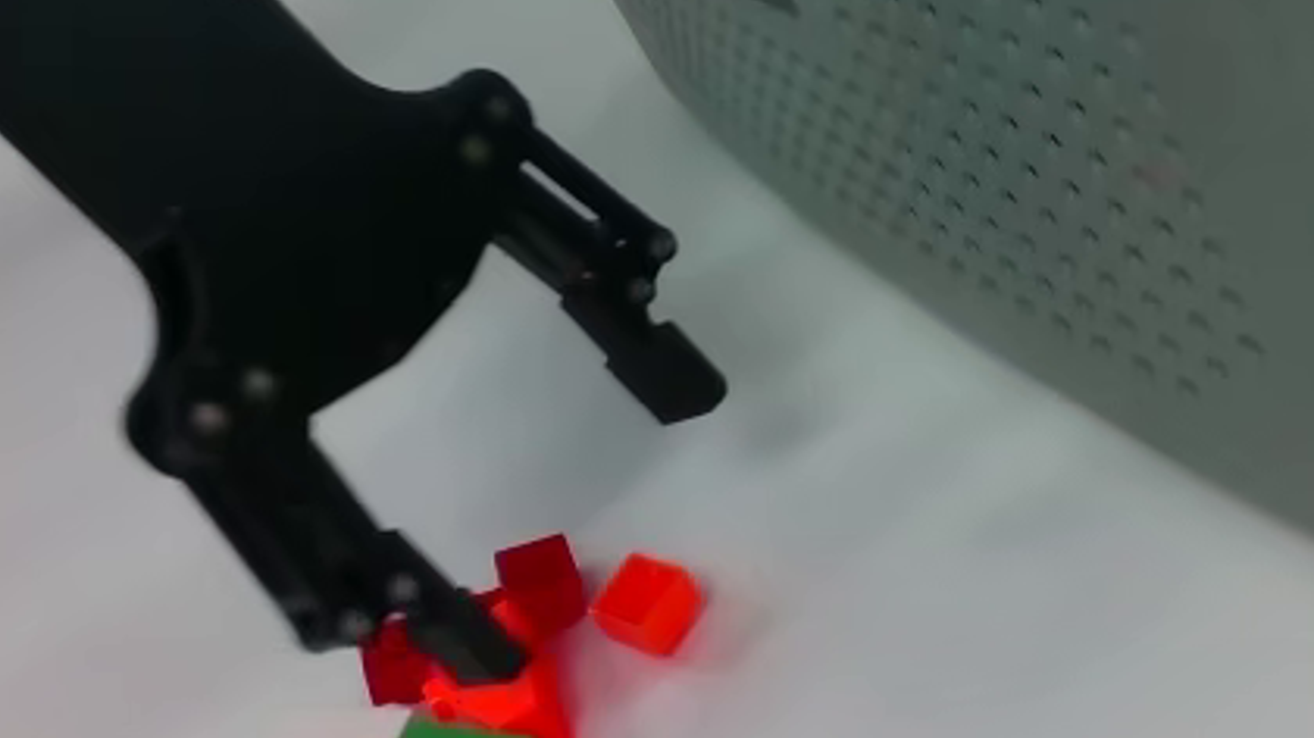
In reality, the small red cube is 0.020 meters wide.
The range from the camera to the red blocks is 0.369 meters.
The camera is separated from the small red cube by 0.373 meters.
